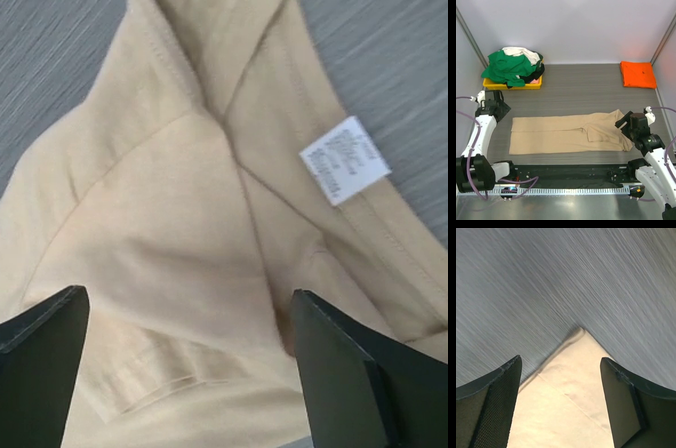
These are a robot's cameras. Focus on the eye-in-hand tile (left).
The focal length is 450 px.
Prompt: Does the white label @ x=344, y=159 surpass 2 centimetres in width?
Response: Yes.

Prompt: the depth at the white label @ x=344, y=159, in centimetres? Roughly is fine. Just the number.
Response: 20

